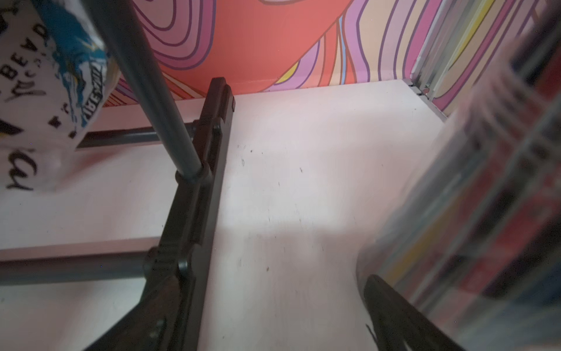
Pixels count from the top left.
Guess how far the point at [398, 250] is from the lens. Roughly is fine. -> The depth is 105 mm.
Work out how far the point at [349, 111] is from the camera's viewpoint. Roughly is fine. -> Around 303 mm.
So how far is the point at [398, 250] from the point at [349, 111]? Roughly is fine. -> About 243 mm.
What's farther from the viewpoint: the point at [63, 333] or the point at [240, 118]? -> The point at [240, 118], it's more distant.
